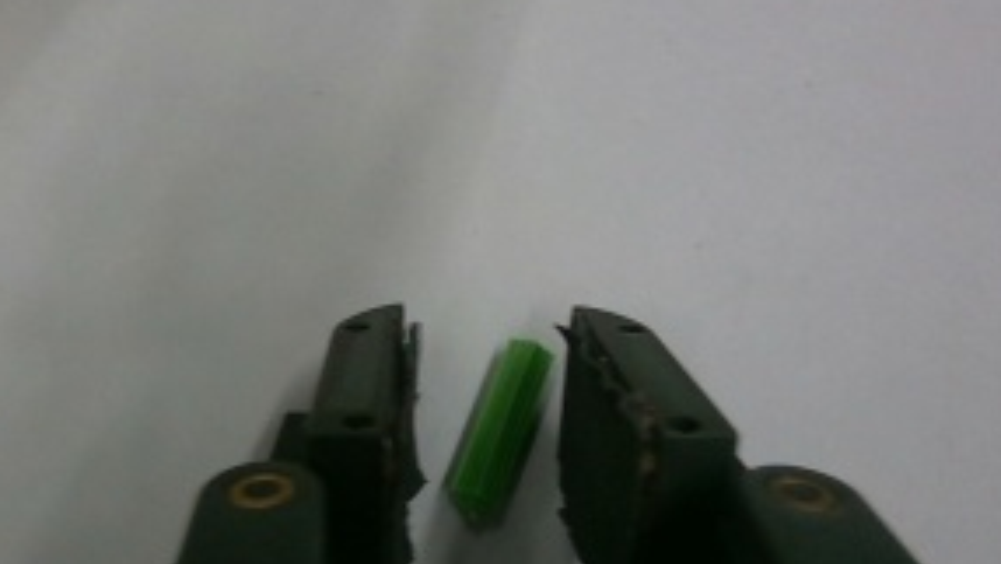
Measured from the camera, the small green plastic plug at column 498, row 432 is 108mm away.
